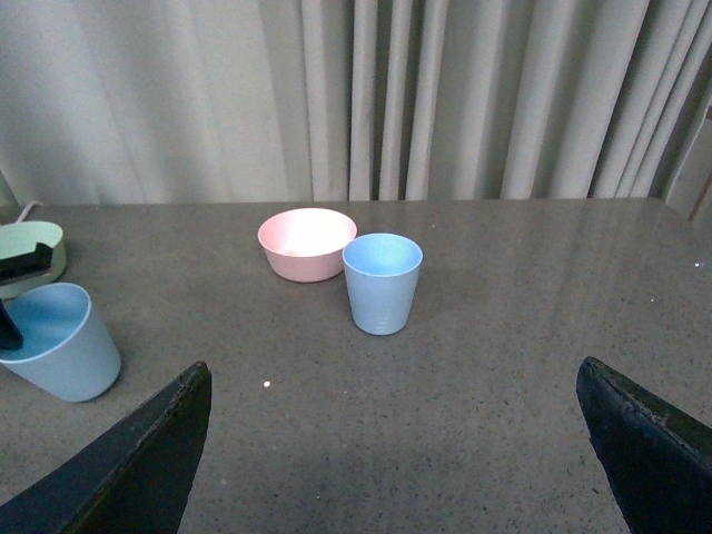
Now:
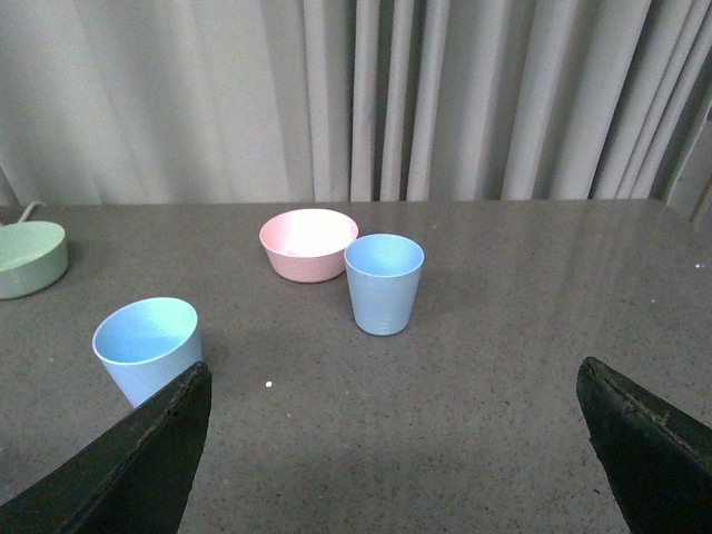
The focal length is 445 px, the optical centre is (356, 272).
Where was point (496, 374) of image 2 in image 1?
[495, 373]
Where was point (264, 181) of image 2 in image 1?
[262, 181]
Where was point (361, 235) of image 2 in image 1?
[359, 234]
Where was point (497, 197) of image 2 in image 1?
[497, 196]
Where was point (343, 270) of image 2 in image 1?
[341, 270]
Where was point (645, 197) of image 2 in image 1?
[645, 196]
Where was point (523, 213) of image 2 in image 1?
[522, 212]
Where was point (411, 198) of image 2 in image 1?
[410, 197]
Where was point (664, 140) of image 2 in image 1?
[663, 139]
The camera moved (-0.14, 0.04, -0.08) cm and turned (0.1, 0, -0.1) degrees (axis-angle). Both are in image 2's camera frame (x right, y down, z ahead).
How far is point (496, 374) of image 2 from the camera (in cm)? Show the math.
Match in image 1: (495, 373)
Lens distortion: small
With the camera's turn undone = (495, 373) rotated by (-0.1, 0, 0.1) degrees = (495, 374)
Disparity in x = 495 − 496 = -1 px, too small to triangulate
Depth by eye ≈ 40.5 cm
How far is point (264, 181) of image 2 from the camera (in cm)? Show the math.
Match in image 1: (262, 181)
Lens distortion: small
With the camera's turn undone = (262, 181) rotated by (-0.1, 0, 0.1) degrees = (262, 182)
Disparity in x = 262 − 264 = -2 px, too small to triangulate
Depth by eye ≈ 70.3 cm
